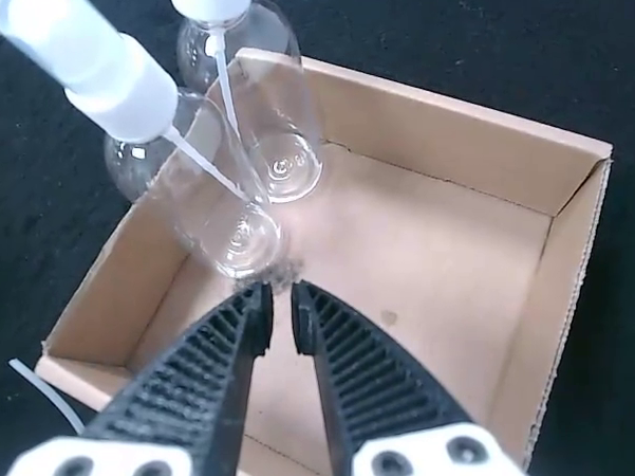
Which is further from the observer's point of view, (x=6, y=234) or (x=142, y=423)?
(x=6, y=234)

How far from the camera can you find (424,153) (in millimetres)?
208

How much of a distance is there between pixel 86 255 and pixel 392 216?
0.151 metres

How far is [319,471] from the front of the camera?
0.185m

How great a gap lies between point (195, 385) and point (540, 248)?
0.534ft

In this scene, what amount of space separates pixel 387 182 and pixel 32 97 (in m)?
0.217

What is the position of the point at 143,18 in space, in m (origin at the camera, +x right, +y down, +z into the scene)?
(-0.107, -0.134, 0.293)

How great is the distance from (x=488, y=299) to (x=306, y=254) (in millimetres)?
80

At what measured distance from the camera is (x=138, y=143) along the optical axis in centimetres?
13.1

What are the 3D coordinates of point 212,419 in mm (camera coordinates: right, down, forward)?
(-19, 32, 85)

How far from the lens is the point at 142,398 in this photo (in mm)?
89

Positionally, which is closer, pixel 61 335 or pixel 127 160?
pixel 127 160

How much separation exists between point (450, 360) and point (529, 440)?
56mm

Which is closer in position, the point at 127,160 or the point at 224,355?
the point at 224,355

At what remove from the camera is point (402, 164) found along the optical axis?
223mm

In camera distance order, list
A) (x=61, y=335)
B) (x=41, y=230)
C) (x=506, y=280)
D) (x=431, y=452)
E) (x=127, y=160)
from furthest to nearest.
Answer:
(x=41, y=230) → (x=506, y=280) → (x=61, y=335) → (x=127, y=160) → (x=431, y=452)

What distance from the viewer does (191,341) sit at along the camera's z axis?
0.345 feet

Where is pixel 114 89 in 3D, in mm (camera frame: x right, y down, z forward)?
(-48, -35, 114)

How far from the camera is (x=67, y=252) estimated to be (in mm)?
240

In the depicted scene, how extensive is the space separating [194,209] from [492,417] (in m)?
0.133

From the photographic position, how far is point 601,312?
19.3 cm

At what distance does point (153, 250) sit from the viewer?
0.202 m

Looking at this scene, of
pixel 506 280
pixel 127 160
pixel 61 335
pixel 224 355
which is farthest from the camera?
pixel 506 280
